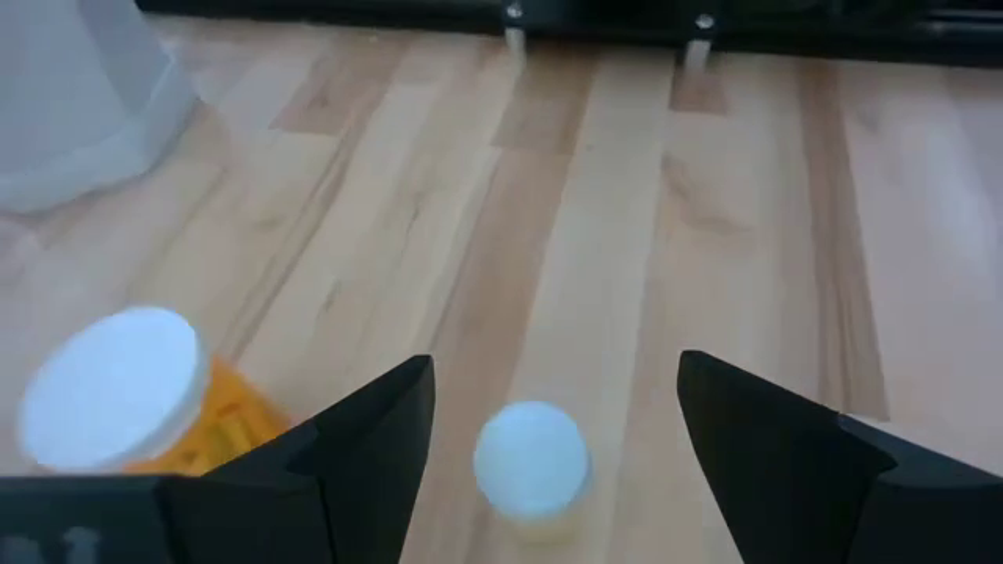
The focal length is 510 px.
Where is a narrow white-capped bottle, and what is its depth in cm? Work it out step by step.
Pixel: (532, 458)
Edge pixels: (474, 472), (591, 472)
Size in the image = 591 − 474 = 117 px
Real size ≈ 2.7 cm
Depth = focal length × real size ÷ size in the image = 510 × 2.7 ÷ 117 = 11.8 cm
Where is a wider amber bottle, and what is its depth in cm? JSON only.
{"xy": [118, 395], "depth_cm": 13.2}
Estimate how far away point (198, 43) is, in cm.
35.9
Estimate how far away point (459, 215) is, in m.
0.245
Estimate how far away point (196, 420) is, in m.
0.134
